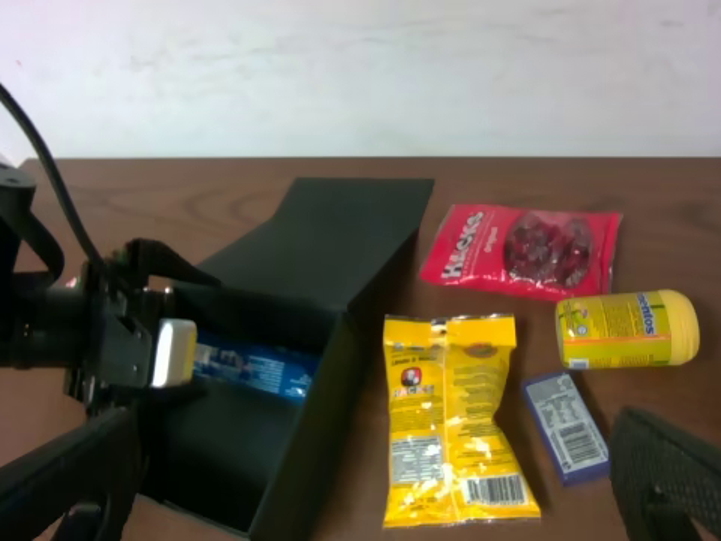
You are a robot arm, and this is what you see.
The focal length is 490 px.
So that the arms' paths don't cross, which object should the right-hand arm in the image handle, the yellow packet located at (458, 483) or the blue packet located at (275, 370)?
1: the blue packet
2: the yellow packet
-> 2
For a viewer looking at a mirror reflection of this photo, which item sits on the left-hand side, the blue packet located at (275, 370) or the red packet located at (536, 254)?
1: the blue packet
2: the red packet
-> 2
